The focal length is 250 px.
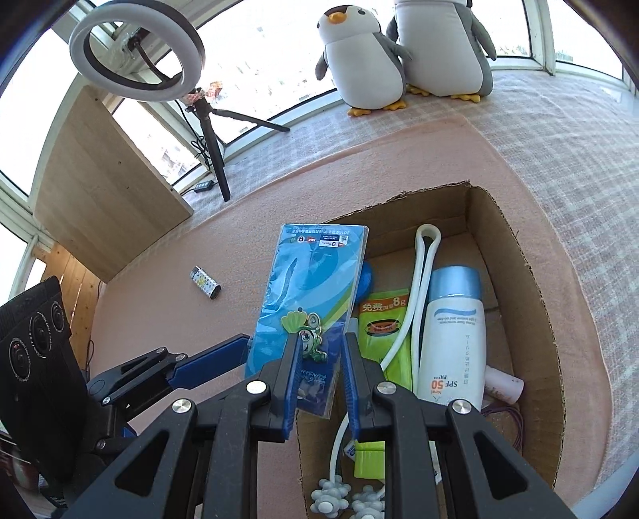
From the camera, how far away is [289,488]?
17.6 cm

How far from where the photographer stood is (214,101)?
323mm

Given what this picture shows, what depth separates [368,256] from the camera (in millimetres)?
236

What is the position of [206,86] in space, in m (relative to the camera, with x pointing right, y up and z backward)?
(-0.193, 0.322, -0.290)

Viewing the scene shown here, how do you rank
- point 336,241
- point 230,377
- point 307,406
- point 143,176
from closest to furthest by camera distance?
point 307,406, point 336,241, point 230,377, point 143,176

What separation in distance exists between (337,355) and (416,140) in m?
0.310

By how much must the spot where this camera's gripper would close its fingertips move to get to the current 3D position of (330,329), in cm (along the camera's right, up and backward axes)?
(0.4, 0.9, 0.3)

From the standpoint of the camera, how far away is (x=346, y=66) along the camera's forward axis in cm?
28.5

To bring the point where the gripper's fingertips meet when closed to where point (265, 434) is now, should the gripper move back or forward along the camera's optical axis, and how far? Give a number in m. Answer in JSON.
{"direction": "back", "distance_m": 0.065}

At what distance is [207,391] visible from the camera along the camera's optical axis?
10.42 inches

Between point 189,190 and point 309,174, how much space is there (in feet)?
1.213

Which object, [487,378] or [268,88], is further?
[268,88]

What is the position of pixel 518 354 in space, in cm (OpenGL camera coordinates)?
(15.1, -5.9, -13.6)

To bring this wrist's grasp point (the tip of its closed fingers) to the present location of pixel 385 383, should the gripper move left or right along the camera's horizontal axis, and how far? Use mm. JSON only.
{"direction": "right", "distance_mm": 22}

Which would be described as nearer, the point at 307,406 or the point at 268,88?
the point at 307,406

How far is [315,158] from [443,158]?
0.197 m

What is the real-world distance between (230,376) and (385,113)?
1.505 feet

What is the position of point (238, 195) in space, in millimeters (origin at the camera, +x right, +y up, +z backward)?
(-148, 148, -411)

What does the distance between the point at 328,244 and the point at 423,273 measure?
0.297ft

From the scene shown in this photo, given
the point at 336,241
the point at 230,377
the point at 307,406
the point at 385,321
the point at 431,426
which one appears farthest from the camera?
the point at 230,377

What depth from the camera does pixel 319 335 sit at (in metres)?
0.127

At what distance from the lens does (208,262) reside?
0.364m

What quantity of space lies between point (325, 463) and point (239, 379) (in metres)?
0.144

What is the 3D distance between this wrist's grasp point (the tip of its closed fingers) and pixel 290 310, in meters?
0.026

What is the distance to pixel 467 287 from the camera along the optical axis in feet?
0.513

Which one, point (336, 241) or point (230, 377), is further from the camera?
point (230, 377)

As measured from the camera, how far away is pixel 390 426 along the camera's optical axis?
2.53 inches
